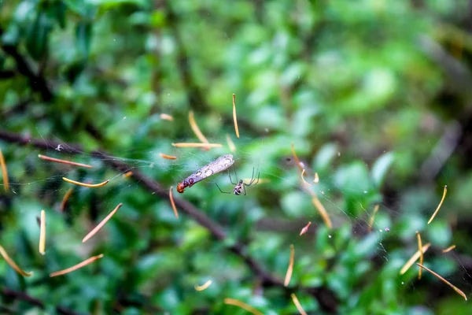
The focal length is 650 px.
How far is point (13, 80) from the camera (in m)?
0.214
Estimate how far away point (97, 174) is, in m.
0.204
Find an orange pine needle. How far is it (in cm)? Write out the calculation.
Location: (64, 161)
Edge pixels: (38, 156), (92, 167)
Size in the image = √((92 − 38)² + (167 − 156)²) = 55 px
True size ≈ 1.5 cm
Distance from the camera = focal length × true size ÷ size in the image = 650 × 1.5 ÷ 55 = 17.7 cm
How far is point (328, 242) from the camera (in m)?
0.217
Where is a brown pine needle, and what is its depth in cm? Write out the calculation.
Location: (76, 266)
Edge pixels: (50, 276), (102, 255)
Size in the image = √((102 − 50)² + (276 − 255)²) = 56 px
True size ≈ 1.6 cm
Distance from the camera = focal length × true size ÷ size in the image = 650 × 1.6 ÷ 56 = 18.6 cm
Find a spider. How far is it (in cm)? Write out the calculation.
Location: (241, 184)
Edge pixels: (219, 190), (259, 176)
Size in the image = √((259 − 219)² + (190 − 176)²) = 42 px
True size ≈ 1.3 cm
Distance from the camera = focal length × true size ÷ size in the image = 650 × 1.3 ÷ 42 = 20.1 cm
